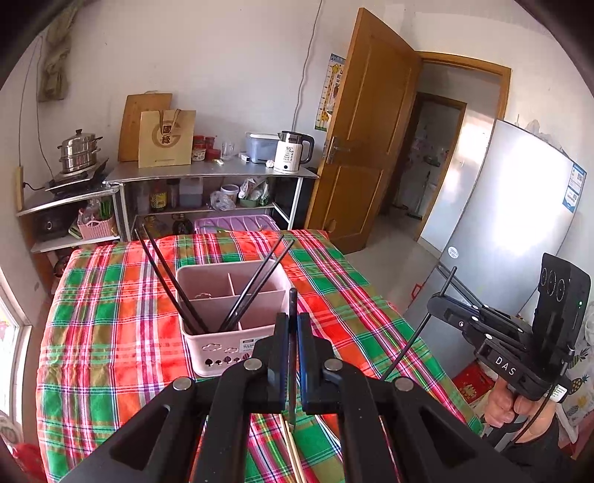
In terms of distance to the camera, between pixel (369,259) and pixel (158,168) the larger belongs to pixel (369,259).
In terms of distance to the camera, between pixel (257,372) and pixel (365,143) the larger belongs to pixel (365,143).
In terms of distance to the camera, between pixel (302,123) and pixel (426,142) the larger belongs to pixel (426,142).
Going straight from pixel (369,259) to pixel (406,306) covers 2.0 ft.
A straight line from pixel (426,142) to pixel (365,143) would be 8.3 ft long.
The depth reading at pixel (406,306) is 5.5 ft.
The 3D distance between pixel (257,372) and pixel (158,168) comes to 4.1 ft.
